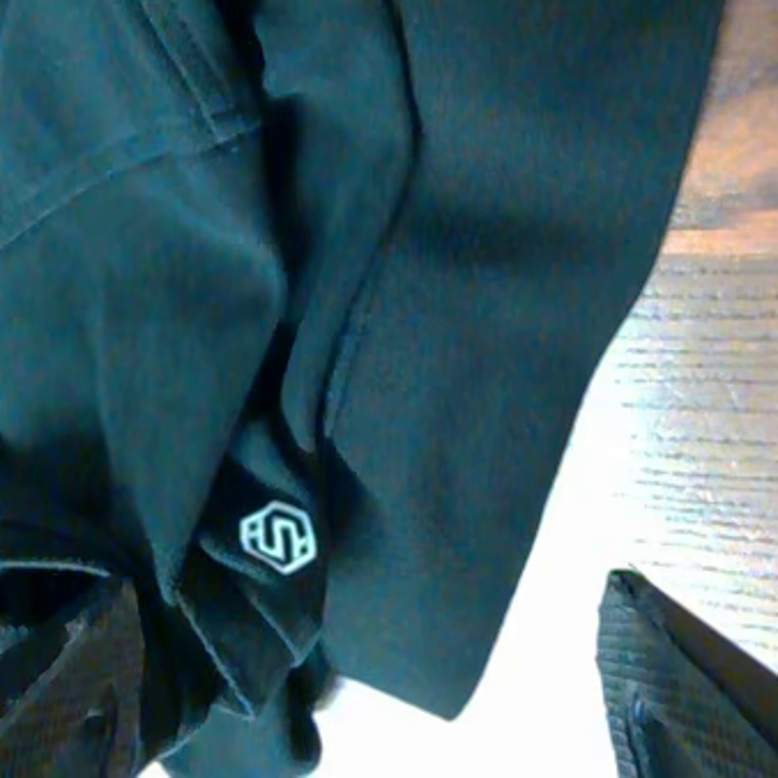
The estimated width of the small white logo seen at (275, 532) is 1.6 centimetres.
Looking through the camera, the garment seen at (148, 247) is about 18.4 centimetres away.
